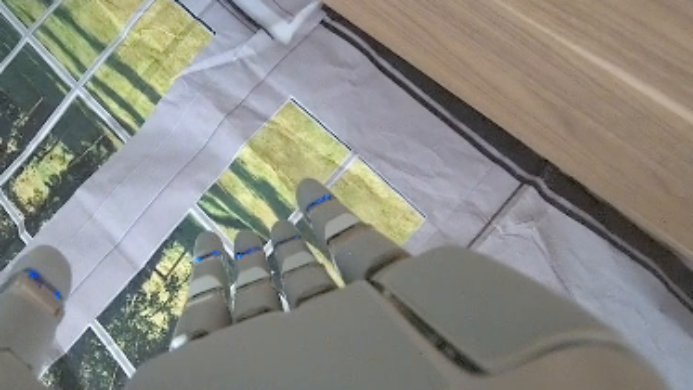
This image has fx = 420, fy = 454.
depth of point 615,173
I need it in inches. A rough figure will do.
21 in
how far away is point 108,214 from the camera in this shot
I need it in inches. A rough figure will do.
21 in
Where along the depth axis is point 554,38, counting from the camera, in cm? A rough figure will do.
43 cm
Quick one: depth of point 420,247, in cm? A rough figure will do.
54 cm
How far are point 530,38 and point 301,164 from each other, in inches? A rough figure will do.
10 in
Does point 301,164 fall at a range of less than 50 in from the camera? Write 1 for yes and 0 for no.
1
